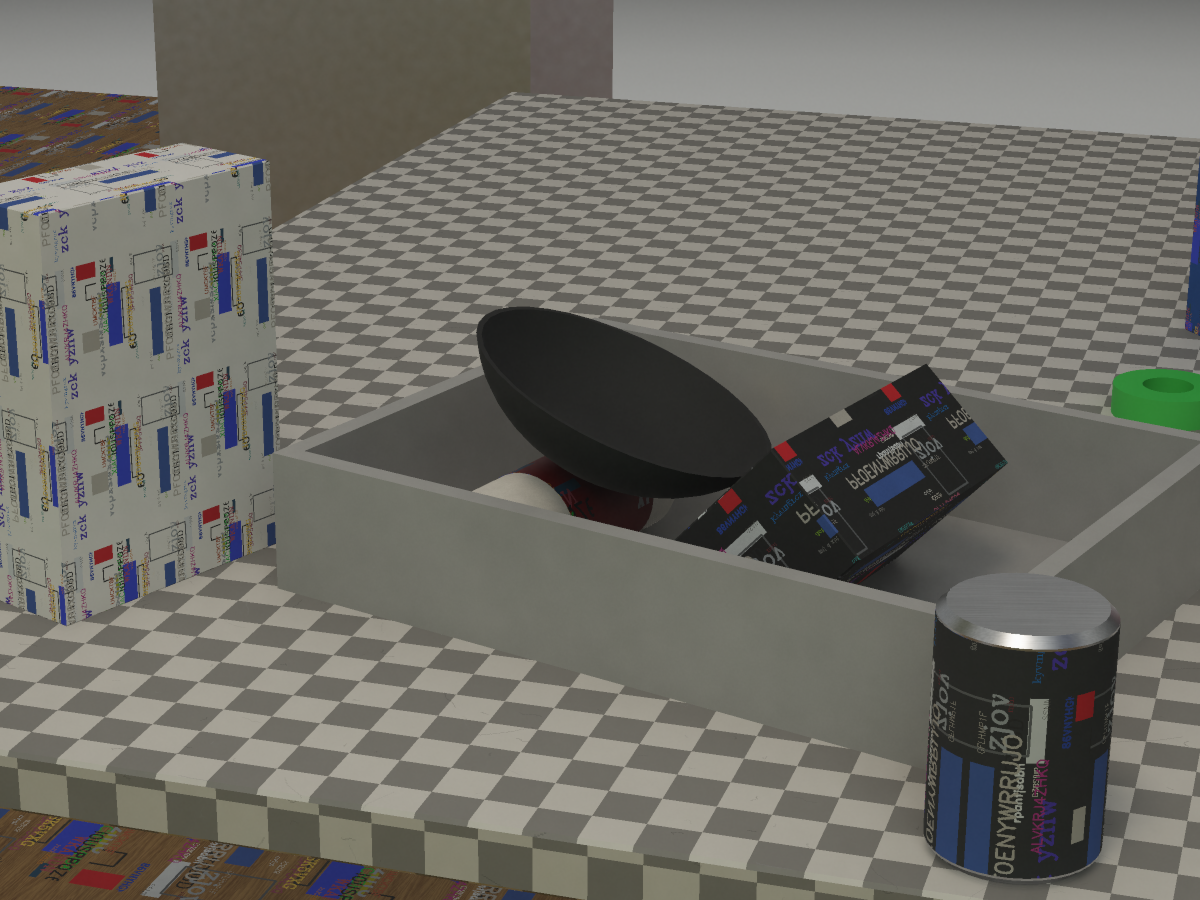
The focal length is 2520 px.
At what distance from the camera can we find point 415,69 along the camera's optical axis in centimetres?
278.1

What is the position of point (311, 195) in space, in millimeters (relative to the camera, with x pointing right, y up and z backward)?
(-329, 290, -2867)

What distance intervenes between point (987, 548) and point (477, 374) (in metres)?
0.300

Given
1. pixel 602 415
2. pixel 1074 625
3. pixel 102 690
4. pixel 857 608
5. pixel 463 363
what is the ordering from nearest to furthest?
pixel 1074 625, pixel 857 608, pixel 102 690, pixel 602 415, pixel 463 363

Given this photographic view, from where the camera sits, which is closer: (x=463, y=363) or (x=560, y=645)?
(x=560, y=645)

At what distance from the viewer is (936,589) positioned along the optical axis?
1.311 m

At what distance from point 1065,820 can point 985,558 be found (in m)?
0.353

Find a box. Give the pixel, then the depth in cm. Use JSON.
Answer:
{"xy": [855, 484], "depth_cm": 120.2}

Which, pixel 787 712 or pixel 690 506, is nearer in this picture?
pixel 787 712

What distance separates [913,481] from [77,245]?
422mm

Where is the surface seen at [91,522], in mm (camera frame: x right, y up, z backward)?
(-255, -36, -1262)

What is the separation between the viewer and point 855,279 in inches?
74.54

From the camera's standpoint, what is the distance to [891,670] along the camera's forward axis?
1.116 metres

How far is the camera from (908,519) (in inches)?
47.68

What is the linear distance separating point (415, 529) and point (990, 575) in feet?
1.068

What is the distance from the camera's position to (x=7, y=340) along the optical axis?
4.047 feet

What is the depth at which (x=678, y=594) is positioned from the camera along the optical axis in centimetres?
117.0

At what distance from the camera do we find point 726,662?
3.822 feet
